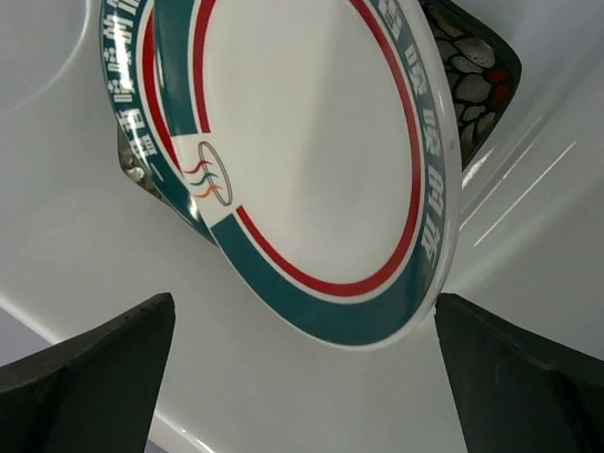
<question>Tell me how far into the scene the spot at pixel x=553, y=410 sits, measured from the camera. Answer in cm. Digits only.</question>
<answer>7.7</answer>
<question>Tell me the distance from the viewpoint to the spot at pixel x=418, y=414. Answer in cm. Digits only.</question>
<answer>24.9</answer>
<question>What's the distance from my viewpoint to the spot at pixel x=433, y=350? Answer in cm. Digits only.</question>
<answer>28.1</answer>
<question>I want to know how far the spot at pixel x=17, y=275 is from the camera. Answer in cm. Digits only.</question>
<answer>26.7</answer>
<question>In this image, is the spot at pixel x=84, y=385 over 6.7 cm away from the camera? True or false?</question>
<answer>True</answer>
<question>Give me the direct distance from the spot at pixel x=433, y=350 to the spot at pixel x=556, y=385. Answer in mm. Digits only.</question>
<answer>215</answer>
